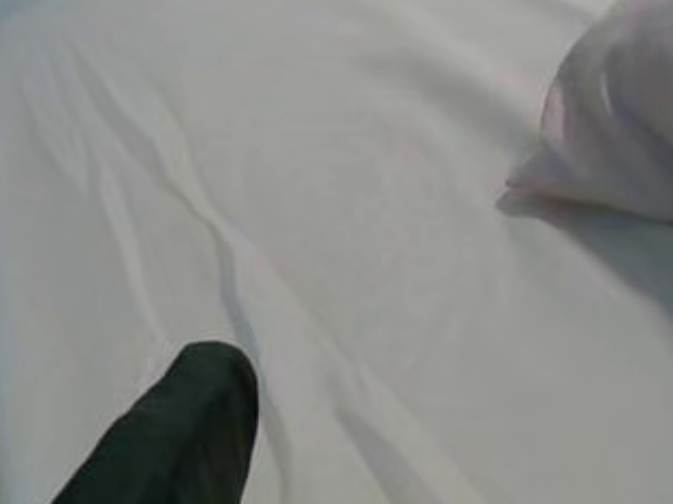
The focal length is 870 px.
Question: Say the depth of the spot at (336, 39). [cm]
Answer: The spot at (336, 39) sits about 61.8 centimeters away.

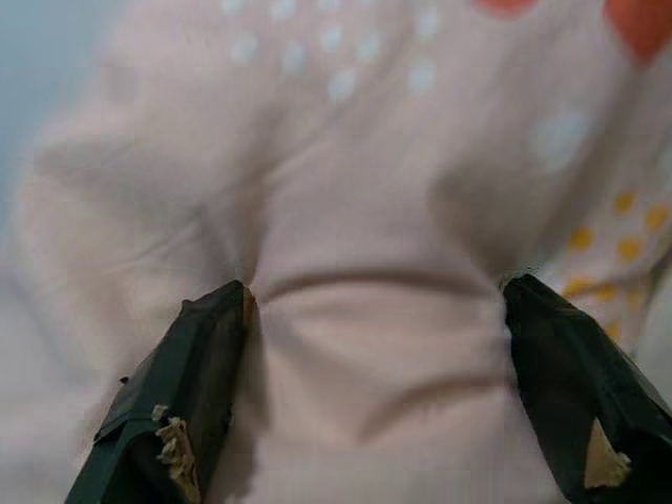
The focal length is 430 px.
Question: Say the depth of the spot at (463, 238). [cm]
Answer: The spot at (463, 238) sits about 8.9 centimeters away.

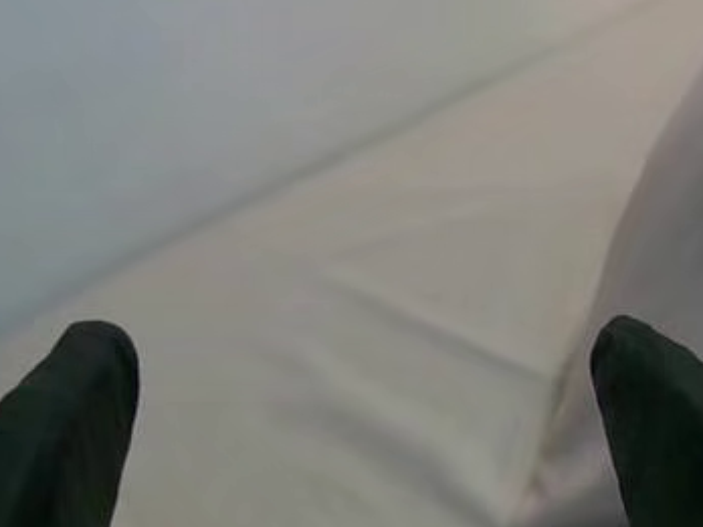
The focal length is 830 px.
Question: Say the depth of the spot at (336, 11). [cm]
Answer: The spot at (336, 11) sits about 91.8 centimeters away.

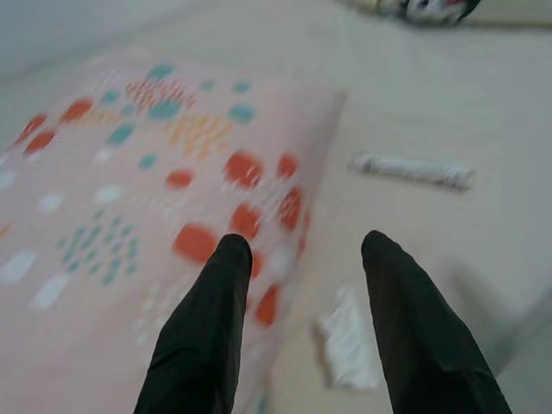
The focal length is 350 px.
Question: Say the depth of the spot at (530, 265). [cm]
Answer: The spot at (530, 265) sits about 35.8 centimeters away.

